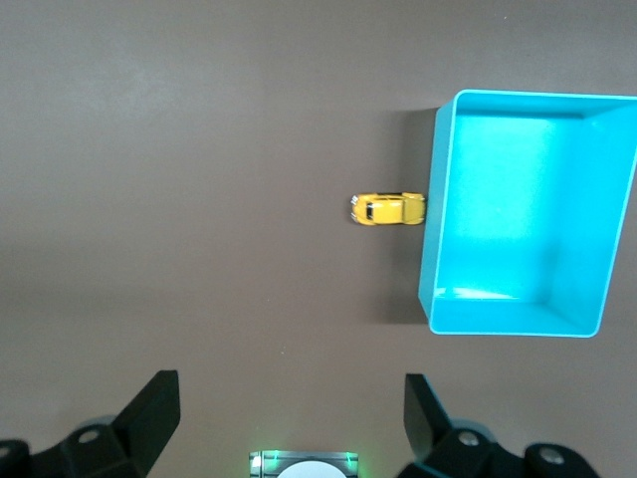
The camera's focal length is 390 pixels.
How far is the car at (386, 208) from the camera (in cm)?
59.3
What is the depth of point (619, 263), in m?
0.62
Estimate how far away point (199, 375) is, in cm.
66.4
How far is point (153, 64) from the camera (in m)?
0.54
